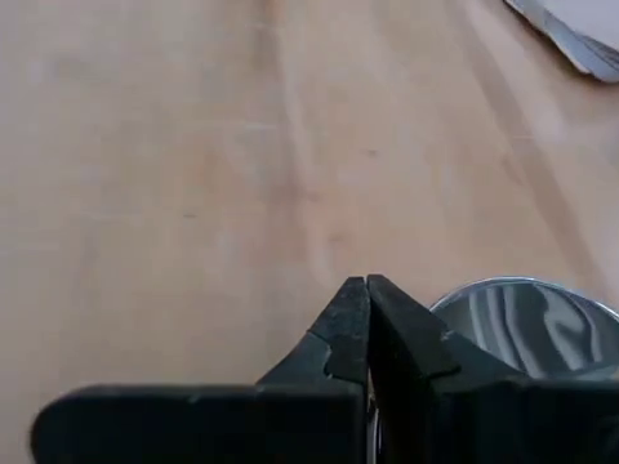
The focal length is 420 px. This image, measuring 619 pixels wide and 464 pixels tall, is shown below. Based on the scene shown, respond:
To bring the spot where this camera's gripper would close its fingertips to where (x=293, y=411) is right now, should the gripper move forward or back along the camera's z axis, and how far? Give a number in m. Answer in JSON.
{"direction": "back", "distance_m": 0.075}

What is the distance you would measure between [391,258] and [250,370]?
2.35 inches

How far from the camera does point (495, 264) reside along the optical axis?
14.6 cm

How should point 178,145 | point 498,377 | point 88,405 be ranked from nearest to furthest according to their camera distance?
point 88,405
point 498,377
point 178,145

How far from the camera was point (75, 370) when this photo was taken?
0.370 ft

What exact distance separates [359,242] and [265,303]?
0.04 meters

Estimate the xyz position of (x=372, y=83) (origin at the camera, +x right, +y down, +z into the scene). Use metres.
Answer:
(0.030, -0.070, 0.193)

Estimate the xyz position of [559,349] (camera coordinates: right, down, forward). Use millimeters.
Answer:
(79, 38, 127)

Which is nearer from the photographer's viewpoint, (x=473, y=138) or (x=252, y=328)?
(x=252, y=328)

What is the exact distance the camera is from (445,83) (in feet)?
0.66

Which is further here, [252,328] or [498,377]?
[252,328]

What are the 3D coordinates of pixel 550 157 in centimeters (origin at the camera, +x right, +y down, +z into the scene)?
(10.8, -3.3, 18.0)

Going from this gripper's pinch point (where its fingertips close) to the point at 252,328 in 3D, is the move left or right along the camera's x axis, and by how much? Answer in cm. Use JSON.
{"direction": "left", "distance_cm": 3.3}

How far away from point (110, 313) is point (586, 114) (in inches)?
9.00

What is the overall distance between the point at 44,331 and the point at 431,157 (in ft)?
0.48

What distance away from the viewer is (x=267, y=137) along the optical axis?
16.7cm

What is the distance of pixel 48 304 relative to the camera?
122mm

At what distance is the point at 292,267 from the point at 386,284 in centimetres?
4.5

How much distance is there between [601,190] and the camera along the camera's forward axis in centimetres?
17.3

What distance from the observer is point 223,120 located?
169mm

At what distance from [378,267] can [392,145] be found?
5.9 centimetres

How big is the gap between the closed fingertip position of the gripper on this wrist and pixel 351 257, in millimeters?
35

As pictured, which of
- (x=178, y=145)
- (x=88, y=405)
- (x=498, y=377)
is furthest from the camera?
(x=178, y=145)

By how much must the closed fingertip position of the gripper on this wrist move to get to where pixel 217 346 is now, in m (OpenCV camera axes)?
(-0.043, 0.014, 0.012)

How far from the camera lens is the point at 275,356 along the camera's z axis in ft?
0.40

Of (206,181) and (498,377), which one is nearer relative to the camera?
(498,377)

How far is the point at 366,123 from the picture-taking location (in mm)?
178
